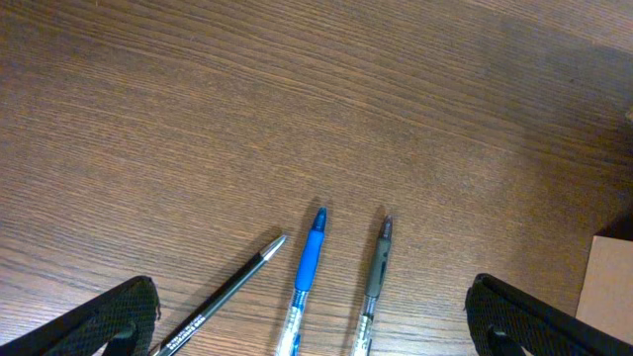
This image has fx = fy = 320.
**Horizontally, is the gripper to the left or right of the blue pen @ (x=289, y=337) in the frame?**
right

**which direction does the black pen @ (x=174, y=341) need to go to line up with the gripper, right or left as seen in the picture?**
right

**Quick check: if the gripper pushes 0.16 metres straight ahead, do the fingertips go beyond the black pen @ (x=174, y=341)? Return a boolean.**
True

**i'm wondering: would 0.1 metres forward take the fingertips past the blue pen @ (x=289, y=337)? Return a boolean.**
True

